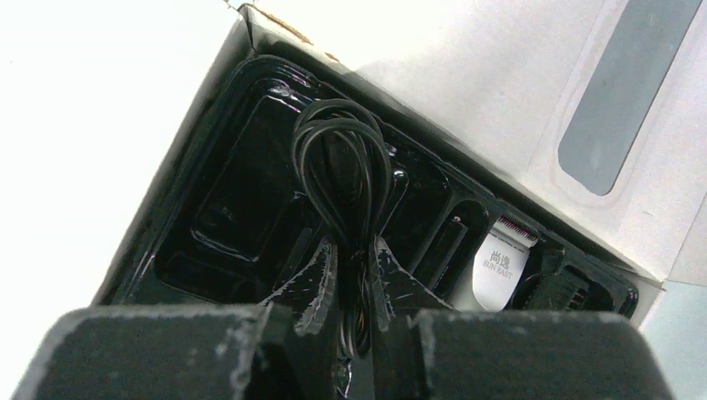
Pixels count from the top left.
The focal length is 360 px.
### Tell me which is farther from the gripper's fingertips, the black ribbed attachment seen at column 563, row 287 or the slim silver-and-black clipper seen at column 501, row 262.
black ribbed attachment

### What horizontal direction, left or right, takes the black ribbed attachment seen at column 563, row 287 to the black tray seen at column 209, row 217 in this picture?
left

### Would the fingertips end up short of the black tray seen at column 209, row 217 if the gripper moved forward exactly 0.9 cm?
yep

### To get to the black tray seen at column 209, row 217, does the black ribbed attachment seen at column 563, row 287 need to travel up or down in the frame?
up

